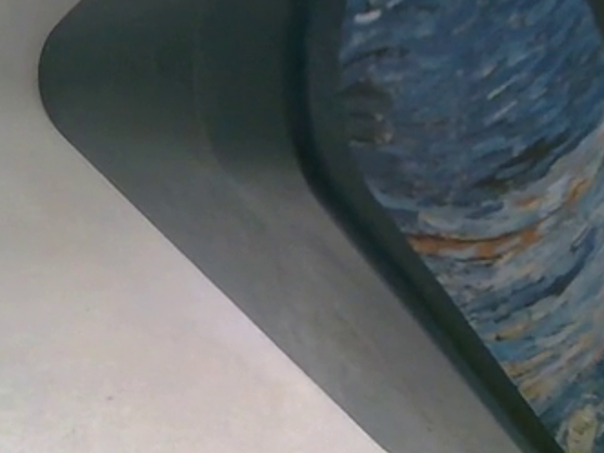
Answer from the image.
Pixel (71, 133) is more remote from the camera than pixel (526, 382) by 38 mm.
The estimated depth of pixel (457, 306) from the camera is 63 mm.
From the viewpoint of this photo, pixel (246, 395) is 141 mm away.
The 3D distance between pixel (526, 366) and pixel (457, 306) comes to 12 mm.
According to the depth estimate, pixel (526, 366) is 70 mm from the camera.
